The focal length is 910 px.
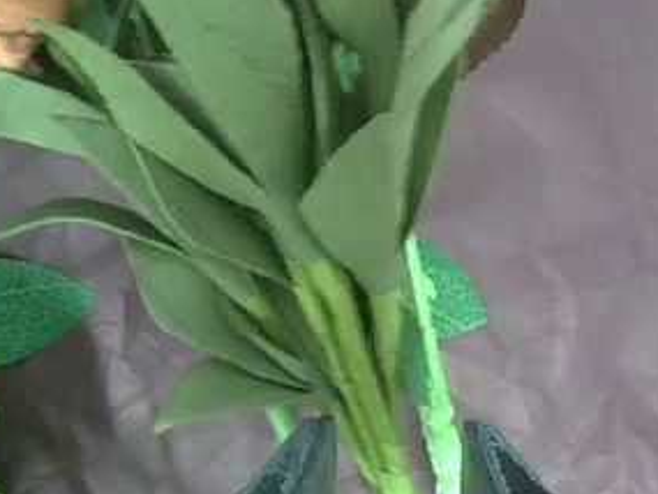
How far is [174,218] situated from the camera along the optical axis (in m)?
0.123

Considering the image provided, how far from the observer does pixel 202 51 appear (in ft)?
0.372

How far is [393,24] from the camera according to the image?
0.116 m

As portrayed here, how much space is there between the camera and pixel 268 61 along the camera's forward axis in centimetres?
11.6

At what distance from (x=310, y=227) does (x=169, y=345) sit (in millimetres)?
57

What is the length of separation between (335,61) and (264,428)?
82mm

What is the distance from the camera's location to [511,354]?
0.609 ft

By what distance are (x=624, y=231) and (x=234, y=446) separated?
0.300ft

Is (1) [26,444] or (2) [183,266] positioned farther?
(1) [26,444]

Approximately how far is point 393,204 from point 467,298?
6.5cm

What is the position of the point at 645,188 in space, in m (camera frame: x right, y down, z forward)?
(0.066, -0.012, 0.185)

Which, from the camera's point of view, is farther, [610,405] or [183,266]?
[610,405]

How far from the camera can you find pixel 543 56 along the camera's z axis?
0.174 m

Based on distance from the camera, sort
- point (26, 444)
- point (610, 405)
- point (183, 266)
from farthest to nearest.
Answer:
1. point (610, 405)
2. point (26, 444)
3. point (183, 266)

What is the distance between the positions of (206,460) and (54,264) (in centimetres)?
4.7

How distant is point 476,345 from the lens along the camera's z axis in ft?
0.601

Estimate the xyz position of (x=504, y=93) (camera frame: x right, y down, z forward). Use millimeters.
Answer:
(34, -29, 174)

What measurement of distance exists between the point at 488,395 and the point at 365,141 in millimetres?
90

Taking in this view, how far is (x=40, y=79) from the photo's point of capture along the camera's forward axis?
11.5 centimetres

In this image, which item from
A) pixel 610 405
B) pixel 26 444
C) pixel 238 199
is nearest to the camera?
pixel 238 199

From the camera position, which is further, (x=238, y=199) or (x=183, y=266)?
(x=183, y=266)

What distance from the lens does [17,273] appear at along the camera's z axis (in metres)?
0.159

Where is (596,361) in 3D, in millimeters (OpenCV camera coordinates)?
(58, 25, 190)
